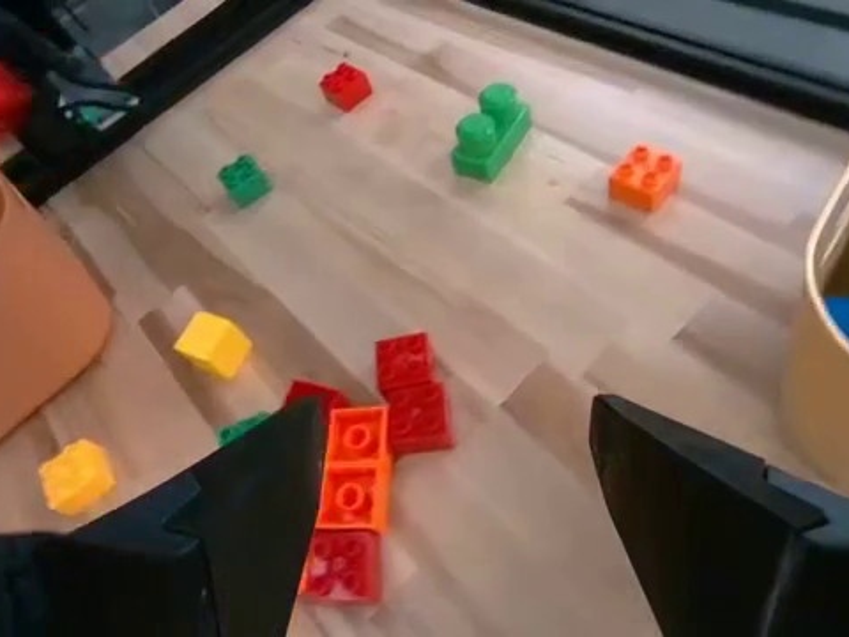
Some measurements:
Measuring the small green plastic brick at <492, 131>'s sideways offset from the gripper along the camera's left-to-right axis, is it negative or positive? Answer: positive
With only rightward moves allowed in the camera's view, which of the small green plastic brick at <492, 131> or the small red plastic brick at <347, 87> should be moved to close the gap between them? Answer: the small red plastic brick
